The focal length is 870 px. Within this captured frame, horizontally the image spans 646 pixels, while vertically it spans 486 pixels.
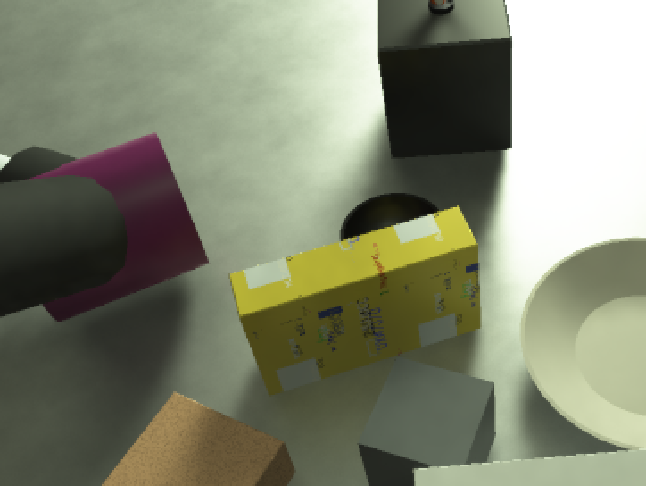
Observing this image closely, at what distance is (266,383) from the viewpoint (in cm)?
58.9

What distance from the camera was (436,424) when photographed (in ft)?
1.623

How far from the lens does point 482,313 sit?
2.024ft

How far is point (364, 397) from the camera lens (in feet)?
1.927

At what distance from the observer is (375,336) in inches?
22.97

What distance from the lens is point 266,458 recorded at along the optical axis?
0.524 m

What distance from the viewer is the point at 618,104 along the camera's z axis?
74.1 cm

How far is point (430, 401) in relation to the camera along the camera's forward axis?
50.6 cm

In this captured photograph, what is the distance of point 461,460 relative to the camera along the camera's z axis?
1.566ft
